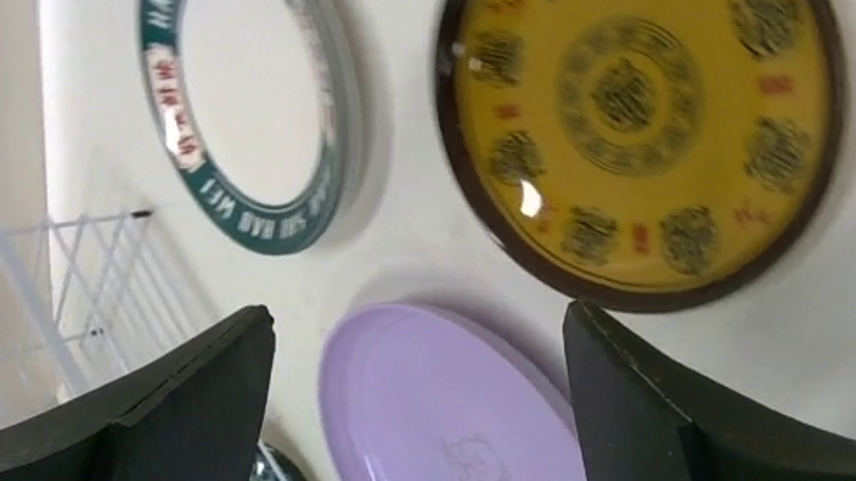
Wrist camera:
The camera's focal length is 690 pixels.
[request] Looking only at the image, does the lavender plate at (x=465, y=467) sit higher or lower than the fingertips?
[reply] Lower.
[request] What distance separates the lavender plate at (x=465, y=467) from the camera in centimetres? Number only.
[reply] 36.6
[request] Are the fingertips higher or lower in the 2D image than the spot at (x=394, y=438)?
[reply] Higher.
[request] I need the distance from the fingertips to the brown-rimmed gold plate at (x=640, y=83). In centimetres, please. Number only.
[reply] 12.6
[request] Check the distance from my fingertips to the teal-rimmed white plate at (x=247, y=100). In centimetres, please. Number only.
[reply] 26.3
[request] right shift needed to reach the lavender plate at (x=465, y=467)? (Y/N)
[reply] Y.
